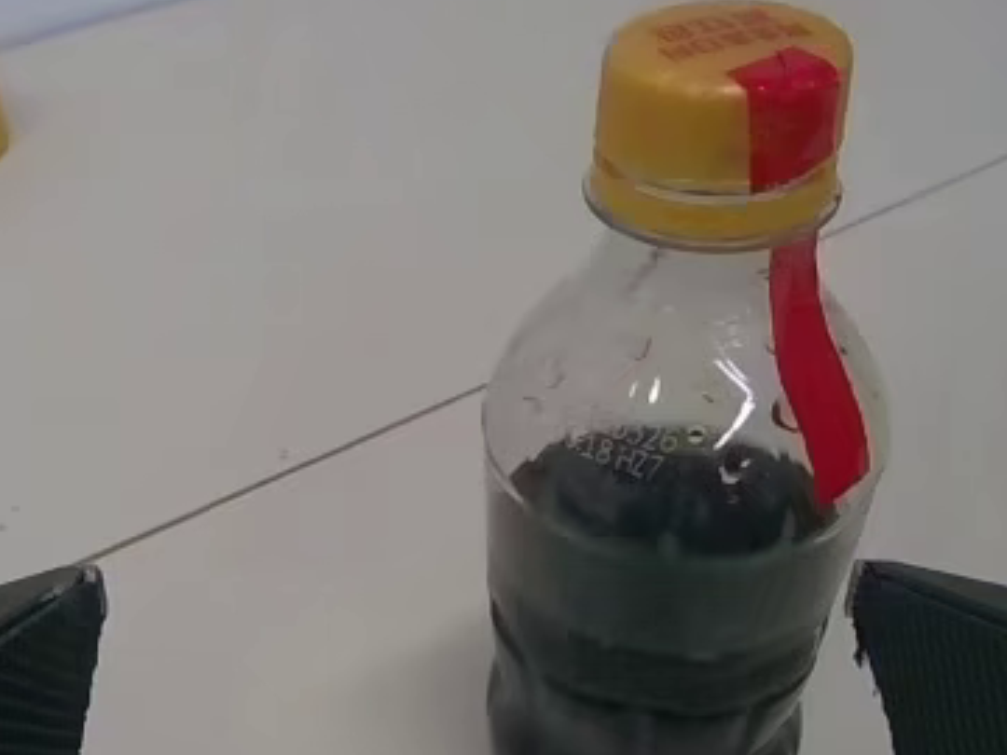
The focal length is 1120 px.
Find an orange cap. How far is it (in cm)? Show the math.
Location: (720, 93)
Endpoints: (599, 107), (841, 135)
Apparent size = sqrt((841 - 599)^2 + (135 - 107)^2) = 244 px
Physical size: about 2.8 cm
Depth = focal length * physical size / apparent size = 1120 * 2.8 / 244 = 12.9 cm
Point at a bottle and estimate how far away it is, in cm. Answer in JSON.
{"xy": [683, 409], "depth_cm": 14.9}
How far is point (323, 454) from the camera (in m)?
0.322
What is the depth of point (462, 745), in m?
0.246
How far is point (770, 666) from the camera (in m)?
0.174
